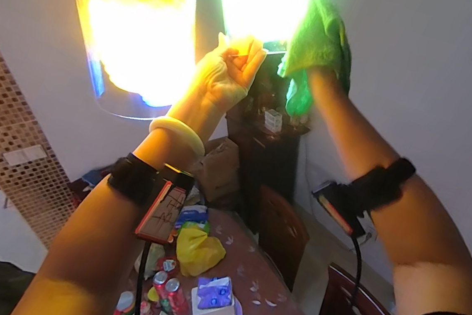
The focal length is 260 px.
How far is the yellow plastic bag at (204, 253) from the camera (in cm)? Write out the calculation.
Edge pixels: (195, 223), (195, 276)
Physical size ≈ 26.3 cm
Apparent size = 276 - 223 = 53 px
Depth = focal length * physical size / apparent size = 260 * 26.3 / 53 = 129.0 cm
